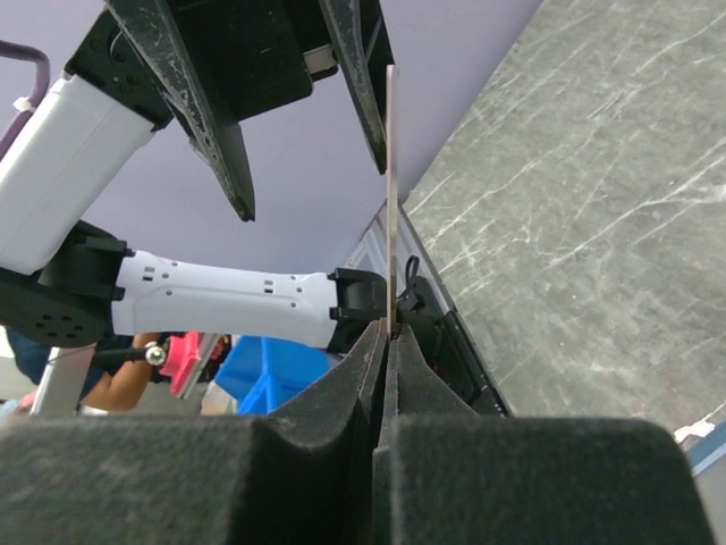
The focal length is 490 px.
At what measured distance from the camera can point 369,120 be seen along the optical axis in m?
0.164

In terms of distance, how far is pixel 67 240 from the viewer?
429 mm

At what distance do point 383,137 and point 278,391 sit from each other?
57.3 centimetres

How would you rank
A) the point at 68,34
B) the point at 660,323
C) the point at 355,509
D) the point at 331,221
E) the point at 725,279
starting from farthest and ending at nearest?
the point at 331,221 > the point at 68,34 > the point at 660,323 > the point at 725,279 > the point at 355,509

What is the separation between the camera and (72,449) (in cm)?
3.4

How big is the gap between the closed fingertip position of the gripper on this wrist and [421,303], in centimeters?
47.6

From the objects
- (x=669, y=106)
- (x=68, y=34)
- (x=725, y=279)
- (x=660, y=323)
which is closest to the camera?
(x=725, y=279)

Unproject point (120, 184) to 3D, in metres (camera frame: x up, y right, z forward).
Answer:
(0.119, -0.326, 0.697)

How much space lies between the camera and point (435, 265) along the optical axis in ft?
2.100

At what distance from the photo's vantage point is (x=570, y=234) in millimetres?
463

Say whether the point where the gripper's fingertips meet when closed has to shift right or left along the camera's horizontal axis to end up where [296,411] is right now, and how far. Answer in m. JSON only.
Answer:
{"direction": "left", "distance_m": 0.019}

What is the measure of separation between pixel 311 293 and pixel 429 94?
0.378 m

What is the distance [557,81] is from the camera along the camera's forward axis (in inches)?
21.46

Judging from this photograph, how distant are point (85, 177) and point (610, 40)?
1.655ft

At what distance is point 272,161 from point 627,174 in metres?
0.476

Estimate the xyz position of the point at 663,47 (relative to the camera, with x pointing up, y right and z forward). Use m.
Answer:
(0.213, 0.283, 0.435)

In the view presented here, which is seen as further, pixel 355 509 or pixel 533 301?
pixel 533 301

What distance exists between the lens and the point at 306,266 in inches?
33.42

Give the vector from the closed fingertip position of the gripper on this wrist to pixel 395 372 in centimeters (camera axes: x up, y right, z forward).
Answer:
(-0.2, -0.2, -4.9)

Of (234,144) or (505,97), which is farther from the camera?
(505,97)

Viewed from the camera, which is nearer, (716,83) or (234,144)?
(234,144)

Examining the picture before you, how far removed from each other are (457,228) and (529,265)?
143mm

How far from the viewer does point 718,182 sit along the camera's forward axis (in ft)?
1.159

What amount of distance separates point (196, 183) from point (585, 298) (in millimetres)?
543

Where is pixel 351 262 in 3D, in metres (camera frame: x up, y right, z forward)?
(0.016, -0.018, 0.839)

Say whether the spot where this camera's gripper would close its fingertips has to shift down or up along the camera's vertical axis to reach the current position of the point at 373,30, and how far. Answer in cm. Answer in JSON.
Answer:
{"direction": "up", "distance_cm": 11.8}

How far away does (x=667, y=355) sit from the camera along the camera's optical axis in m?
0.348
